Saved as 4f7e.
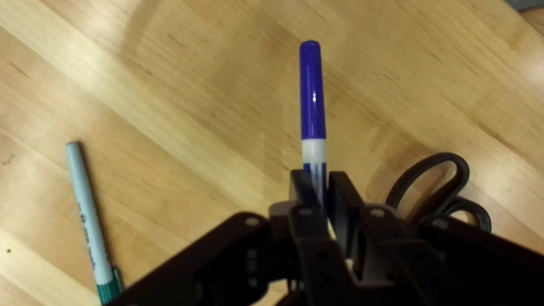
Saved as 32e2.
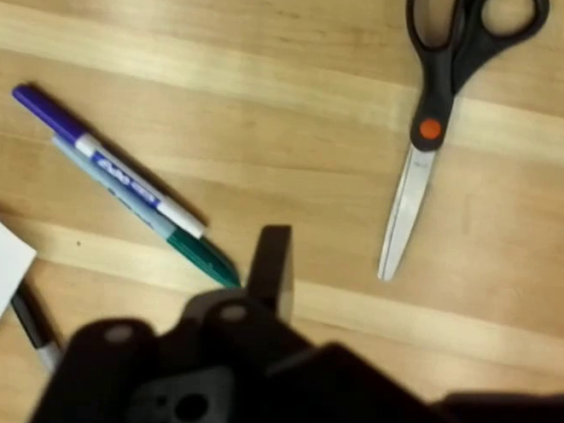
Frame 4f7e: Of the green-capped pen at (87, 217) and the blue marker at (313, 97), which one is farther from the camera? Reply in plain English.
The green-capped pen is more distant.
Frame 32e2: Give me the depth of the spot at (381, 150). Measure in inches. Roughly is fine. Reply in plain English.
Approximately 14 in.
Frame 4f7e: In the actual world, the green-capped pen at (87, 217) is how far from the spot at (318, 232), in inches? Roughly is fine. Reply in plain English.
Around 7 in.
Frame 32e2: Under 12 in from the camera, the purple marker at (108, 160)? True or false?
False
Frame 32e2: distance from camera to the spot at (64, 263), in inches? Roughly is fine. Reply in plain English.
17 in.
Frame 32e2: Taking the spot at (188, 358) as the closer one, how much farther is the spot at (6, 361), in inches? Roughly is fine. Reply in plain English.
Estimated 14 in.
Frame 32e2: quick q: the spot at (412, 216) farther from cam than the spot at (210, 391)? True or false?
True
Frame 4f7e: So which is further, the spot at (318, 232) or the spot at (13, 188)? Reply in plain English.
Probably the spot at (13, 188).
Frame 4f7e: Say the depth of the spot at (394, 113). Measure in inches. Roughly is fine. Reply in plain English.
About 9 in from the camera.
